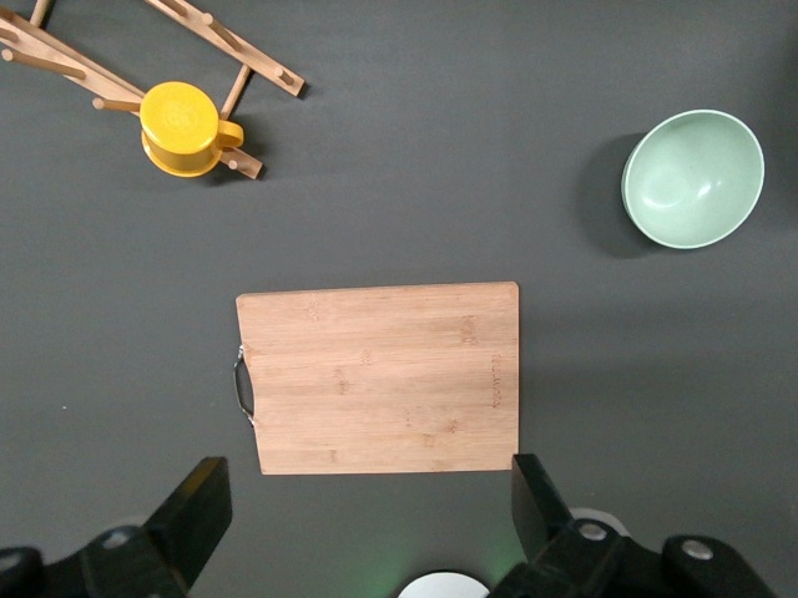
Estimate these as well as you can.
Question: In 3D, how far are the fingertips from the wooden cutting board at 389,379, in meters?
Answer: 0.427

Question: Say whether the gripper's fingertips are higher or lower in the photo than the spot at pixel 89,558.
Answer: higher

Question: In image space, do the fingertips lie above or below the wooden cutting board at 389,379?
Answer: below

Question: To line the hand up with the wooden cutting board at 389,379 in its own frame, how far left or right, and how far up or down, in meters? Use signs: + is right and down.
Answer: [-0.007, 0.066]

